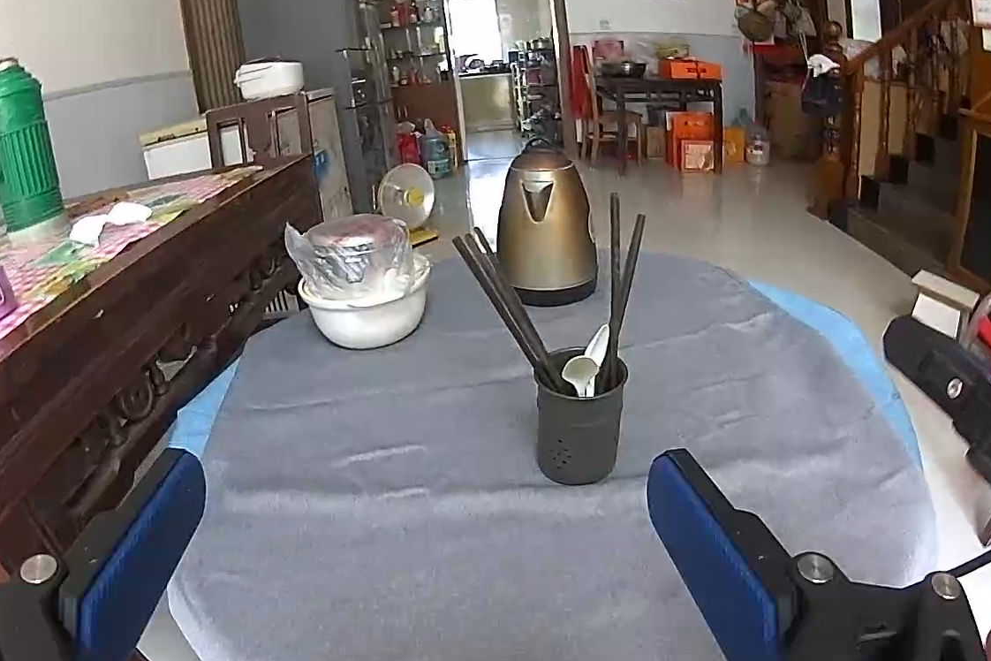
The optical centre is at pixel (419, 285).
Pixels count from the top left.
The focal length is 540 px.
Relative to the camera, where is the bronze kettle? Axes are x right, y down, z forward; units are inches. Answer: (6.7, -4.0, 28.7)
